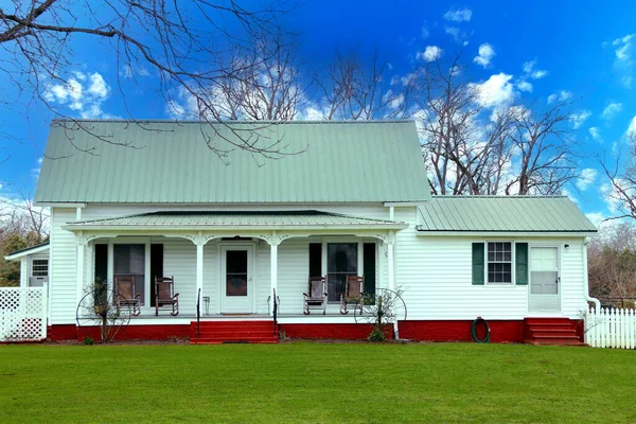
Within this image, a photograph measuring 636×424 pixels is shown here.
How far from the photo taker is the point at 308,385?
902 cm

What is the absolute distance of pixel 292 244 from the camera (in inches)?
656

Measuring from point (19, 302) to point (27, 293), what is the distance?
0.30 metres

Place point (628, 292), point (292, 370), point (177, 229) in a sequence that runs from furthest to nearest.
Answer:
point (628, 292)
point (177, 229)
point (292, 370)

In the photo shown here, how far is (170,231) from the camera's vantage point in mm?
15000

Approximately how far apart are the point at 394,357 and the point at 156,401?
5.22 m

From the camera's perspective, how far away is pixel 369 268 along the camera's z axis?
1662 cm

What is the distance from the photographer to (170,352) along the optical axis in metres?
12.4

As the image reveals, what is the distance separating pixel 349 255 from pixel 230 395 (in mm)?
8750

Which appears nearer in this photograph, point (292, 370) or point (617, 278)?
point (292, 370)

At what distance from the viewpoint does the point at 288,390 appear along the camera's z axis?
868cm

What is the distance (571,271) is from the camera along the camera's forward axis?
1688 cm

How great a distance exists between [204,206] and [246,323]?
376 centimetres

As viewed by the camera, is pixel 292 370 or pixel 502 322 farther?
pixel 502 322

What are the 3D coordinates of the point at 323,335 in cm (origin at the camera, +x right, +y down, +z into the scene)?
(16, 329, 1575)

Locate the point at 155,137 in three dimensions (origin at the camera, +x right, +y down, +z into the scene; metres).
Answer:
(-5.02, -2.31, 18.22)

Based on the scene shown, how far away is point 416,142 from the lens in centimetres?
1856

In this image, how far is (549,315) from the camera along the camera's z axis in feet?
54.9

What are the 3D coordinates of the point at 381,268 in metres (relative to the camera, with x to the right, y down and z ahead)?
(1.77, 1.59, 16.56)

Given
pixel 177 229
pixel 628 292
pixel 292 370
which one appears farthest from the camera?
pixel 628 292

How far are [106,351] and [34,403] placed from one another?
4884 mm

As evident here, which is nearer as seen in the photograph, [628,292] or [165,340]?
[165,340]

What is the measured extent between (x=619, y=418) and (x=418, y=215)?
31.6ft
